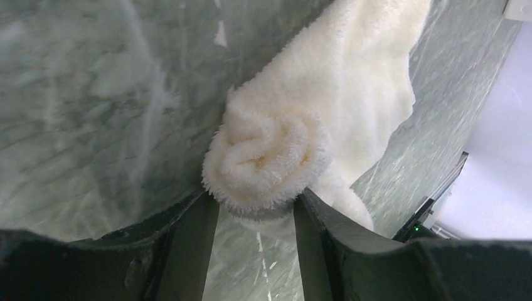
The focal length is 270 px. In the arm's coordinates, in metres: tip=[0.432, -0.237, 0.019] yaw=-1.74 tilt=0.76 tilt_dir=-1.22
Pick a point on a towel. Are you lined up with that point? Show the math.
Towel: at (315, 115)
Where the gripper would land if it went straight down: (254, 183)
Offset right in the image ≈ 0.031 m
Offset up in the image ≈ 0.037 m
Image right, in the arm's axes = (cos(yaw), sin(yaw)) = (cos(-1.74), sin(-1.74)) = (-0.168, -0.986)
Image up, in the arm's axes = (-sin(yaw), cos(yaw)) = (0.986, -0.168)
Move = offset right × image right + offset up × image up = 0.031 × (-0.168, -0.986) + 0.037 × (0.986, -0.168) = (0.031, -0.037) m
New position = tip + move = (0.432, -0.237) + (0.031, -0.037) = (0.463, -0.274) m
Distance to move = √(0.031² + (-0.037)²) = 0.048 m
Lined up (within 0.02 m)? 0.048 ≥ 0.02, so no
